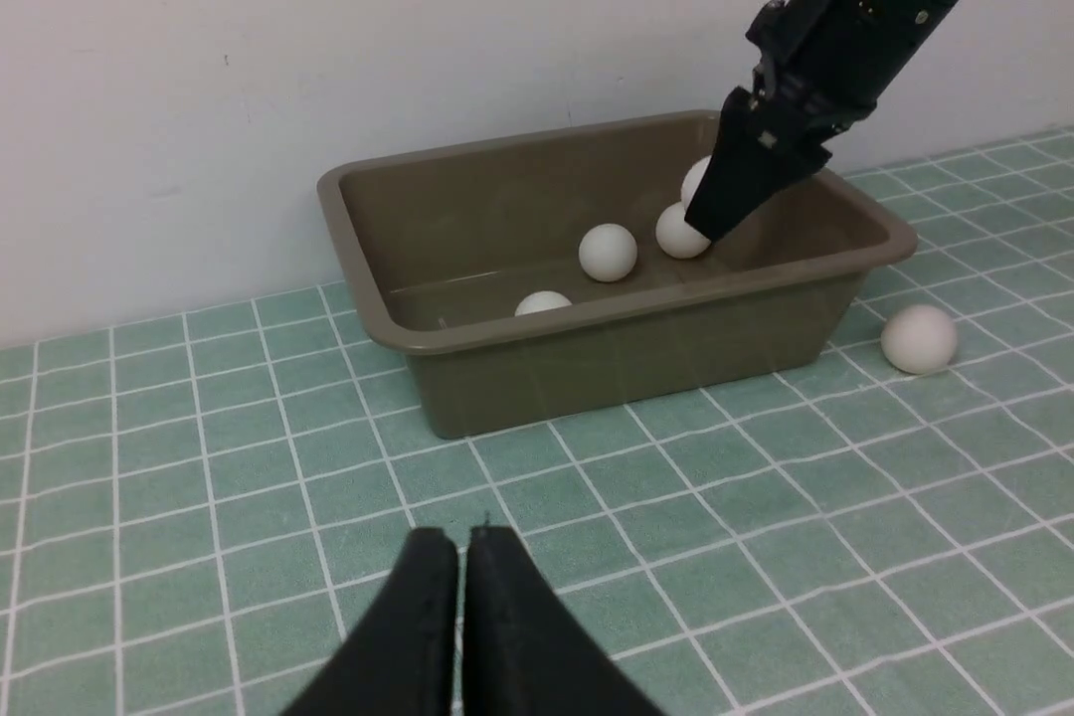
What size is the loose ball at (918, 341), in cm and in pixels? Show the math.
Physical size ~ 4.1 cm
Opposite edges: (918, 304), (918, 375)
Size in pixels = 375 - 304 = 71 px
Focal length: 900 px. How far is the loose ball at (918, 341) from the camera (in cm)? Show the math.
Distance = focal length * physical size / size in pixels = 900 * 4.1 / 71 = 52.0 cm
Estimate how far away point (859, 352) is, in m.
0.55
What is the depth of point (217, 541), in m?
0.45
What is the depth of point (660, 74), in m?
0.65
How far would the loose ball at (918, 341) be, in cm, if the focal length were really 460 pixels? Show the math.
Distance = focal length * physical size / size in pixels = 460 * 4.1 / 71 = 26.6 cm
